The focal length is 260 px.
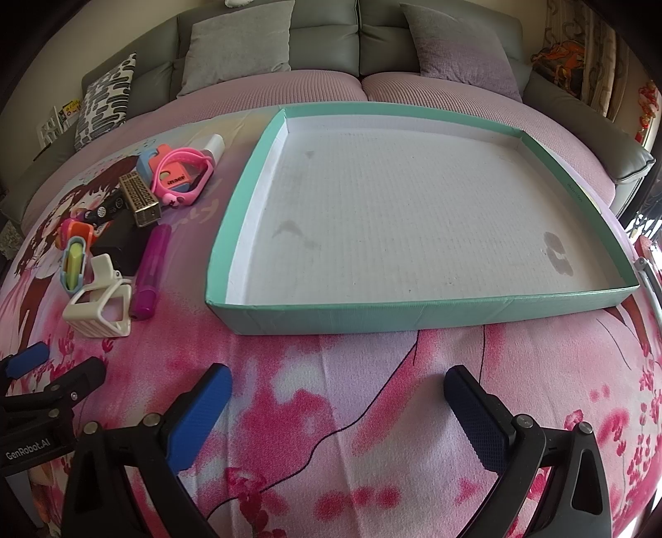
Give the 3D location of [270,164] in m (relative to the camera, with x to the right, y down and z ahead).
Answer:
(-0.054, -0.106, 0.187)

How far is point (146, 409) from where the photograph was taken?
9.3cm

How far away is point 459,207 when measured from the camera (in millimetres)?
160

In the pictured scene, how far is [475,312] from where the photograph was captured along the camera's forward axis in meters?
0.099

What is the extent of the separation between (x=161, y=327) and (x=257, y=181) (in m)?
0.115

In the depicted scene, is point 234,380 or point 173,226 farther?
point 173,226

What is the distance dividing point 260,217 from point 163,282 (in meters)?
0.079

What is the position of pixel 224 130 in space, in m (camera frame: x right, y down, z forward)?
(-0.146, -0.214, 0.264)

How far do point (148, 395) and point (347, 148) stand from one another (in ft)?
0.785

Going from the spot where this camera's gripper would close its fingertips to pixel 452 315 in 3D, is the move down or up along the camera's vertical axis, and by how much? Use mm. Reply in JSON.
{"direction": "up", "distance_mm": 27}

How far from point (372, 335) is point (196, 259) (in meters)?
0.119

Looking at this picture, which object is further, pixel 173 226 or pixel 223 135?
pixel 223 135

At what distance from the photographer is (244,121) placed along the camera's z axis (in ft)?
0.910

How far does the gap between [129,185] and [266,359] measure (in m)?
0.185

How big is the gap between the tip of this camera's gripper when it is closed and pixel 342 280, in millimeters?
43

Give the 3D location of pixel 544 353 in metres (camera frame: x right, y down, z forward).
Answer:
(0.115, 0.034, 0.103)

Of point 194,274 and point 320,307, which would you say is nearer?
point 320,307

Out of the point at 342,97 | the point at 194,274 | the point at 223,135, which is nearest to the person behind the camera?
the point at 194,274

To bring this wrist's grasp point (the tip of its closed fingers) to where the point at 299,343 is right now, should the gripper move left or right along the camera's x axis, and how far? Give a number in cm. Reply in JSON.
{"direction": "left", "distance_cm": 1.8}

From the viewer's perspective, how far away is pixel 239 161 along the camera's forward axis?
0.212m

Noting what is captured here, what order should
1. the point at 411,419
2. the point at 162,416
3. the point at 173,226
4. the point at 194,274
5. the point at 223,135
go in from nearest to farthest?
the point at 162,416 → the point at 411,419 → the point at 194,274 → the point at 173,226 → the point at 223,135

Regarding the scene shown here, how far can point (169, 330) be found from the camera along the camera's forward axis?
0.391ft

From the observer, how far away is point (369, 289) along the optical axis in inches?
5.03

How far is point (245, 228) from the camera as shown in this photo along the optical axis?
0.141m

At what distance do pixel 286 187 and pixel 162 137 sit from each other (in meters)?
0.343

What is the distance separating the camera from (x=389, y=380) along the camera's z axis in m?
0.104

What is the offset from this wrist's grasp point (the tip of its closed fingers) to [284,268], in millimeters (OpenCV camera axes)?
(-29, -50, 7)
